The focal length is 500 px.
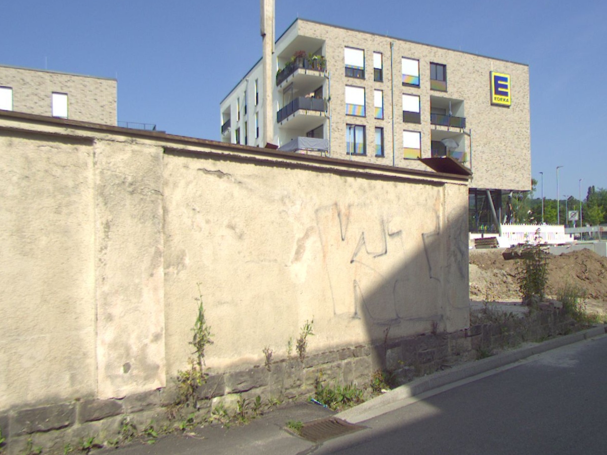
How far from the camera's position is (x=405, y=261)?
6.31 meters

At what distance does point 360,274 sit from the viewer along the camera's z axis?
5.81 m

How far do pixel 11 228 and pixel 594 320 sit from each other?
10.4 meters

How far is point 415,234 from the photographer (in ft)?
21.1

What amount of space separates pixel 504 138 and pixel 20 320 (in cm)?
4953

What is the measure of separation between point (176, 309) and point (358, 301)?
2226 mm

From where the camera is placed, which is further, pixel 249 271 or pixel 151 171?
pixel 249 271

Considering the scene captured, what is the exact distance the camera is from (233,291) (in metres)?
4.75

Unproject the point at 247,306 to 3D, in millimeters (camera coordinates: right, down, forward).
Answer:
(-541, 737, 4808)

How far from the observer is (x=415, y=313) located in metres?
6.36

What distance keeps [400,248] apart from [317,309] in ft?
5.00

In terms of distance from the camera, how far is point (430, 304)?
656 centimetres

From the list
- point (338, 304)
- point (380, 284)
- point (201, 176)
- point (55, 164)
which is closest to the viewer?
point (55, 164)

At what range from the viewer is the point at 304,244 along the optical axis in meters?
5.31

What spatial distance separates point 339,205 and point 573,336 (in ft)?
18.3

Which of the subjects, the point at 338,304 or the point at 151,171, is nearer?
the point at 151,171

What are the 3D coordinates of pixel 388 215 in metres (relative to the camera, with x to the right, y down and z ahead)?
(1.05, -0.14, 6.10)

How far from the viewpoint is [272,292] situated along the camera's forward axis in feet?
16.4

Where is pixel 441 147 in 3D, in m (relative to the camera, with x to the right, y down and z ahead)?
(13.51, -7.56, 48.86)

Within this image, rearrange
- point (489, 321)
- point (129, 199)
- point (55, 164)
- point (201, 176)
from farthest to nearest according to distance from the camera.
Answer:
point (489, 321)
point (201, 176)
point (129, 199)
point (55, 164)

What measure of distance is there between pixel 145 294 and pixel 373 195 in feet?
9.78

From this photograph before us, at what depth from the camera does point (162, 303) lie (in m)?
4.25

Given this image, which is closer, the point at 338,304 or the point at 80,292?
the point at 80,292
